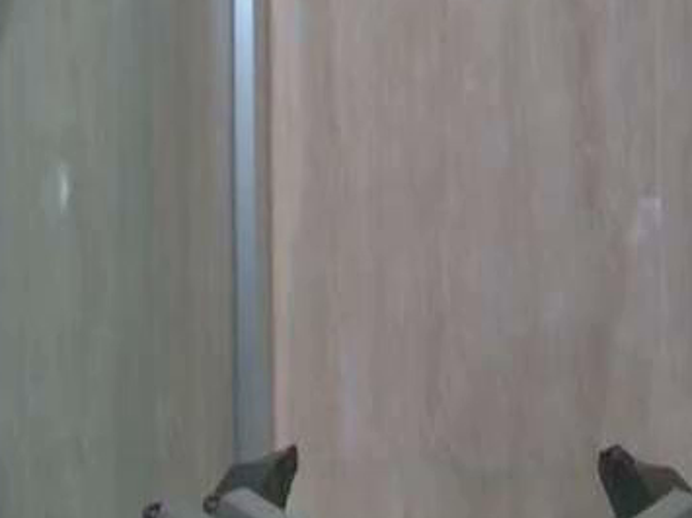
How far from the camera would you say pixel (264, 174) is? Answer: Estimated at 71.9cm.
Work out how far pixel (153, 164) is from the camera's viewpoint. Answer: It's roughly 61.2cm from the lens.
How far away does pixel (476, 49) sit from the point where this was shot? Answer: About 68.2cm from the camera.
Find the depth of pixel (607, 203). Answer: Roughly 63.2cm from the viewpoint.
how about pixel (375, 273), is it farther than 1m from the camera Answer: No.
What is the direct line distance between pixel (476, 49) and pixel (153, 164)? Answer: roughly 34.6cm
